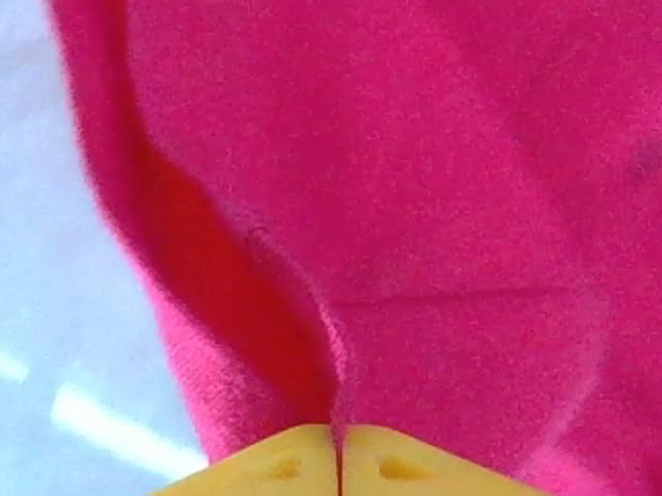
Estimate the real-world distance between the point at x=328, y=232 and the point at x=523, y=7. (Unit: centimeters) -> about 7.9 cm
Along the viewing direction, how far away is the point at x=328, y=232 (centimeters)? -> about 20.9 cm
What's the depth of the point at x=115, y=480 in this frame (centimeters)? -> about 23.0 cm
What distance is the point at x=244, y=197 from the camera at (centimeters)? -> about 20.2 cm
